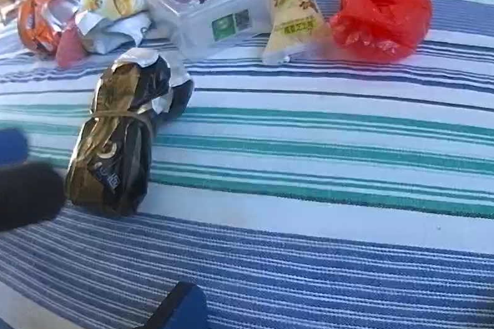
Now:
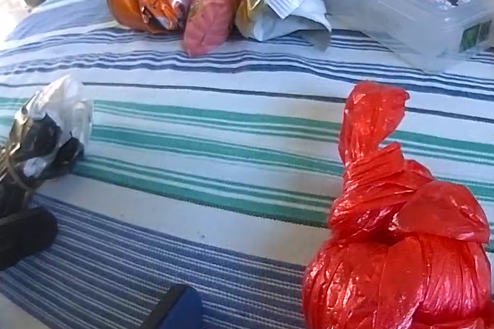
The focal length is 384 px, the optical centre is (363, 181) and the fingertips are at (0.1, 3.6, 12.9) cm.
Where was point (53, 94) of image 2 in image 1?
out of view
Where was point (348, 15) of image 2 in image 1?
[162, 26]
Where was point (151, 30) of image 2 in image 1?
[43, 53]
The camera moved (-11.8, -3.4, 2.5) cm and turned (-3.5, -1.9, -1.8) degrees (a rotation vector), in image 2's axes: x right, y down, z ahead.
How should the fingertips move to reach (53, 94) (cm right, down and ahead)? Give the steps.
Match in image 1: out of view, so can't triangulate
Depth by eye ~ 13.5 cm
Right of the camera ~ -14.8 cm
Down from the camera ~ -4.1 cm
Offset = (right, down, depth) - fingertips = (-14.8, -4.1, 13.5) - (0.1, 3.6, 12.9) = (-14.9, -7.7, 0.6) cm
Between the fingers? no
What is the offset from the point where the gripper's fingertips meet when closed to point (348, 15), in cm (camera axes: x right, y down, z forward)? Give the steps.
Match in image 1: (162, 26)
Lens distortion: too large to triangulate
Depth by eye ~ 18.8 cm
Right of the camera ~ -0.8 cm
Down from the camera ~ -8.7 cm
Offset = (right, down, depth) - fingertips = (-0.8, -8.7, 18.8) - (0.1, 3.6, 12.9) = (-0.9, -12.3, 5.9) cm
Between the fingers? no
